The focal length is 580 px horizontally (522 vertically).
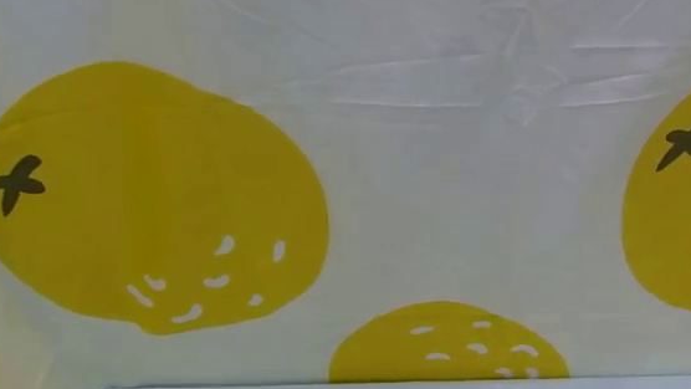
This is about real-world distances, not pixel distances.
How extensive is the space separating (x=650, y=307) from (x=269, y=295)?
16.72 inches

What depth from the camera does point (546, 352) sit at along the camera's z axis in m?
0.648

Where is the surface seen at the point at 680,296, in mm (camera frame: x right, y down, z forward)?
(365, 121, 580)

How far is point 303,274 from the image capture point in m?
0.627

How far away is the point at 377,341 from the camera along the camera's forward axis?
2.201 feet

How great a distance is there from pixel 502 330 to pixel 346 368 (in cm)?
20.7

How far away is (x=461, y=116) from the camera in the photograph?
51.1 cm

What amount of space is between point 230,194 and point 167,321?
204mm

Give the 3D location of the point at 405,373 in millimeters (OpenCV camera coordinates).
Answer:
(75, 251, 701)

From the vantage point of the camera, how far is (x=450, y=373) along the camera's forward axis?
0.695 meters

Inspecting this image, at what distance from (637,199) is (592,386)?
0.905ft

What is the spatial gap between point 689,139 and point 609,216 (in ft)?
0.339

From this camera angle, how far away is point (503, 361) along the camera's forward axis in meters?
0.669

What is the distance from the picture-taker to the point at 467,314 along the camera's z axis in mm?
630

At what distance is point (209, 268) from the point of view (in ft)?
2.058

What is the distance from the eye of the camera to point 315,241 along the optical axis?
1.970 ft

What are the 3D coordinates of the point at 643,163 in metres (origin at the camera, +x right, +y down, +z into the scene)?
(0.273, -0.033, 0.511)

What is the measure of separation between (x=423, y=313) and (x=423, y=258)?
0.287 feet
